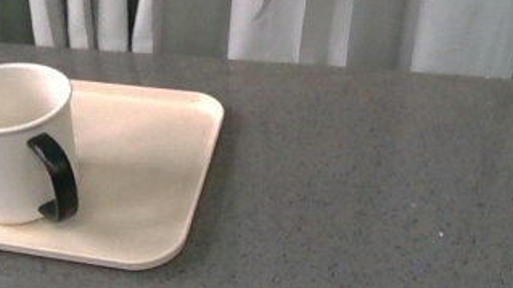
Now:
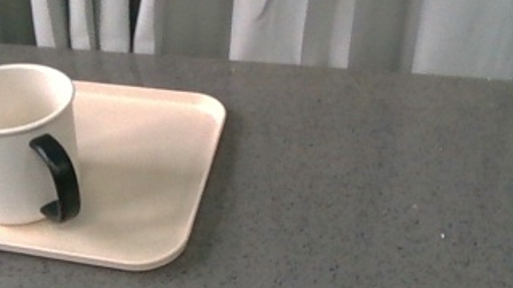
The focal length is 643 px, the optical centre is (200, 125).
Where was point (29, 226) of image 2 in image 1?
[27, 225]
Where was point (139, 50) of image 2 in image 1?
[137, 49]
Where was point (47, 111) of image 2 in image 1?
[45, 110]
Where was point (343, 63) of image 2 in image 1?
[341, 61]
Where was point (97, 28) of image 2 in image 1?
[95, 27]
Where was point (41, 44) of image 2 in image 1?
[39, 43]
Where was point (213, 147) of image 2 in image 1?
[211, 146]
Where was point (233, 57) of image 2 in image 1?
[232, 55]
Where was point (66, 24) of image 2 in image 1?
[64, 23]
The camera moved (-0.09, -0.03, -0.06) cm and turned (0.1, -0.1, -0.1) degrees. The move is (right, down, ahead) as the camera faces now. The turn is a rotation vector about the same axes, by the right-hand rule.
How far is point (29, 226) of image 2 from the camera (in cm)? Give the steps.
Same point in image 1: (27, 225)
Lens distortion: small
With the camera's turn undone = (27, 225) rotated by (-0.1, 0.1, 0.1) degrees = (28, 226)
Disparity in x = 28 − 29 = -1 px, too small to triangulate
Estimated depth ≈ 46.7 cm
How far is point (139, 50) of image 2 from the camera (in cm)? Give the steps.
Same point in image 1: (137, 49)
Lens distortion: small
With the camera's turn undone = (137, 49) rotated by (-0.1, 0.1, 0.1) degrees = (138, 50)
Disparity in x = 138 − 139 = -1 px, too small to triangulate
Estimated depth ≈ 71.1 cm
